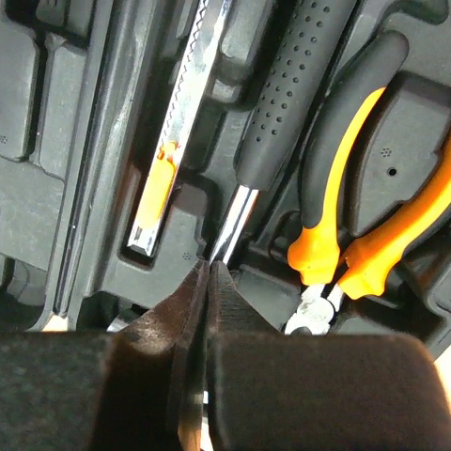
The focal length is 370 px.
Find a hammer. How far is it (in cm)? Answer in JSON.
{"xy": [290, 85], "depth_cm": 12.3}
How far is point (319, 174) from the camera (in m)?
0.13
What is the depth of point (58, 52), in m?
0.13
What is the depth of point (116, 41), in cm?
11.9
